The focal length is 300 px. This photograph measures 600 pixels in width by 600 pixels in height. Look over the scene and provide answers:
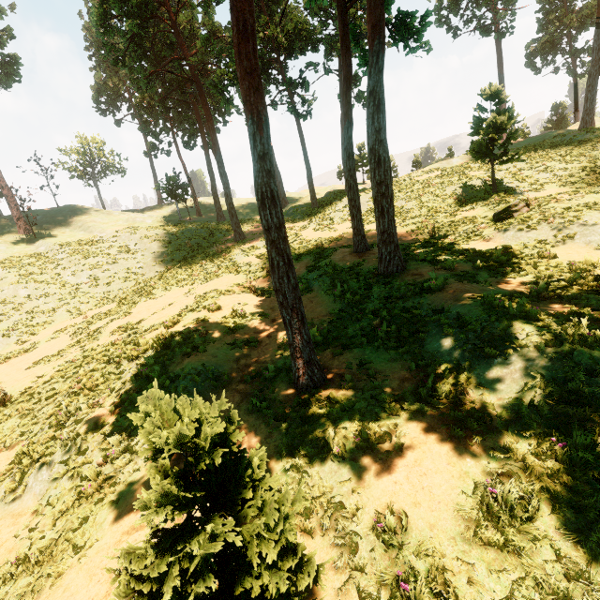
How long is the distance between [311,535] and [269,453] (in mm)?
1850

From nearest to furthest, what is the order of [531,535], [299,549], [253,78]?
1. [299,549]
2. [531,535]
3. [253,78]

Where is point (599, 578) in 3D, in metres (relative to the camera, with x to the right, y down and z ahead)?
(3.26, 3.04, 3.27)

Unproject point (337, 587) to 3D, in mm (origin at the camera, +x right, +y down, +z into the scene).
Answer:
(499, 3775, 3941)

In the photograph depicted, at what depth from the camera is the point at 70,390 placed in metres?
11.8

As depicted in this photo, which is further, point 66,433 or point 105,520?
point 66,433

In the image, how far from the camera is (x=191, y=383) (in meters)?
8.48

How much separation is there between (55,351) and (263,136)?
18.2 m

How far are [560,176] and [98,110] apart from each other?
60.3 meters

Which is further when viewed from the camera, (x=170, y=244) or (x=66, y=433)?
(x=170, y=244)

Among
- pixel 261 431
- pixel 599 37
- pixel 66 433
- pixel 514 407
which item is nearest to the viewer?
pixel 514 407

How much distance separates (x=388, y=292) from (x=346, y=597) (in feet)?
27.9

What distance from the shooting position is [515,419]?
5.04 meters

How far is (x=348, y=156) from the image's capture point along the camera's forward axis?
14594 millimetres

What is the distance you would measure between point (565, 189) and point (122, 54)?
3249 centimetres

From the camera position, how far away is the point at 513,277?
9656 millimetres

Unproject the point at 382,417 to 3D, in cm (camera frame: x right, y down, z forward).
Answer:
(166, 235, 599)

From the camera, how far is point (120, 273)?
27.3 m

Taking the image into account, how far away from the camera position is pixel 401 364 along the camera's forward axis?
747cm

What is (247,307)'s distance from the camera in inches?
539

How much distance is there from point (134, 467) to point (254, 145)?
7.60m

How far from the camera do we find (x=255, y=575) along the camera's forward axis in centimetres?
252

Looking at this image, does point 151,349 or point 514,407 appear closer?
point 514,407
